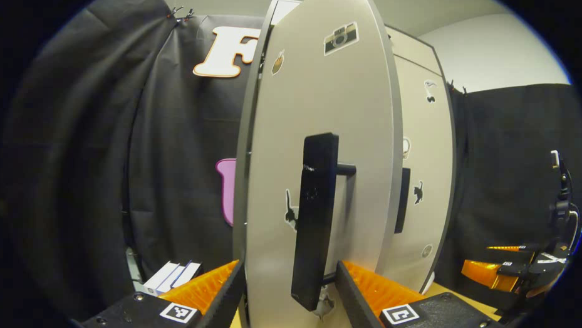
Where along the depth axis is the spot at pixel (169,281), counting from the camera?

From the lens, the spot at pixel (169,281) is about 33.1 centimetres away.

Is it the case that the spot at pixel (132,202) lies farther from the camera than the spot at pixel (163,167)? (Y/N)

N

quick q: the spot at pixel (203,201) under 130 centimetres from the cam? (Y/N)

Y

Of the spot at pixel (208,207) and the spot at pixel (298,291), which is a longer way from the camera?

Of the spot at pixel (208,207) and the spot at pixel (298,291), the more remote from the camera is the spot at pixel (208,207).

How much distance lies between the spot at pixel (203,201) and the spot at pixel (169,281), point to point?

Measured in 3D, the distance from the spot at pixel (203,201) to the spot at pixel (169,281) is 34.4 centimetres.

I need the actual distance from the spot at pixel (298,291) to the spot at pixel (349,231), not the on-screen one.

As the crow flies, the spot at pixel (298,291) to the spot at pixel (349,231) is 7.3 centimetres.

